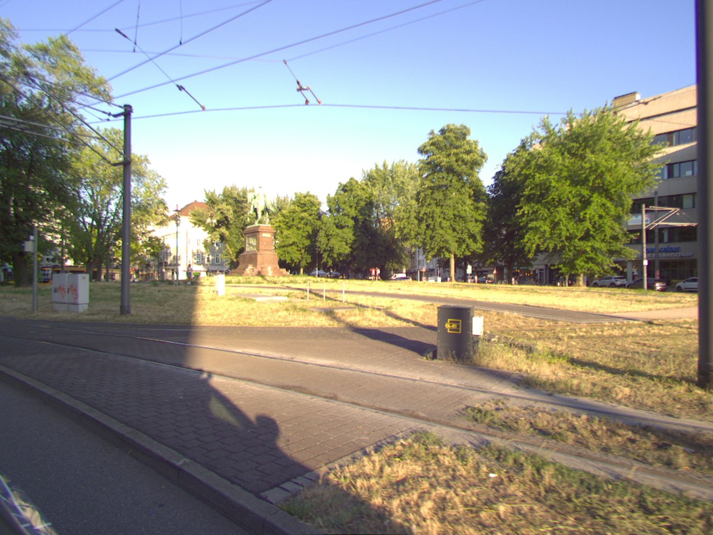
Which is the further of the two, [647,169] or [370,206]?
[370,206]

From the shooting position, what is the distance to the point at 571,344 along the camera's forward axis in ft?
30.6

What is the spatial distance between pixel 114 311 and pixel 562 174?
112ft

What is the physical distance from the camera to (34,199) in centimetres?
3465

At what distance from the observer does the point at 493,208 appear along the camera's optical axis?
47.5 meters

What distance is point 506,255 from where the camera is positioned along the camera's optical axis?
5101cm

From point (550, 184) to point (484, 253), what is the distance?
951 cm

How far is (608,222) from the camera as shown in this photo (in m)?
37.2

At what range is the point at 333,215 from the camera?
216 feet

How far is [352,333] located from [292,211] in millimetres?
62026

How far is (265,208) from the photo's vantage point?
51463 millimetres

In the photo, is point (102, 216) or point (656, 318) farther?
point (102, 216)

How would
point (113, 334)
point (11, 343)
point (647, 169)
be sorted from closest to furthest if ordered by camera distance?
point (11, 343) → point (113, 334) → point (647, 169)

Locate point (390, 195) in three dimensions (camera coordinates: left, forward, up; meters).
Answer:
(-5.32, 69.60, 10.97)

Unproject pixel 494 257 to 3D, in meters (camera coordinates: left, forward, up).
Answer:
(-14.80, 47.58, 1.01)

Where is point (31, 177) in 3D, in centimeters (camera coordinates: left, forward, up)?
(2732, 3753, 738)

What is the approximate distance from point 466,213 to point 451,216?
196cm

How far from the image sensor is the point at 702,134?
545 cm

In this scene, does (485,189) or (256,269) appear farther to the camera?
(256,269)

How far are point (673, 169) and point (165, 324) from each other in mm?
63671

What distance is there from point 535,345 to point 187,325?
31.1ft

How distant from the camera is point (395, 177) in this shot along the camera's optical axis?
6952 centimetres

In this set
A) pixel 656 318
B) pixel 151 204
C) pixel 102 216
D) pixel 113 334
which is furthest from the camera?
pixel 151 204
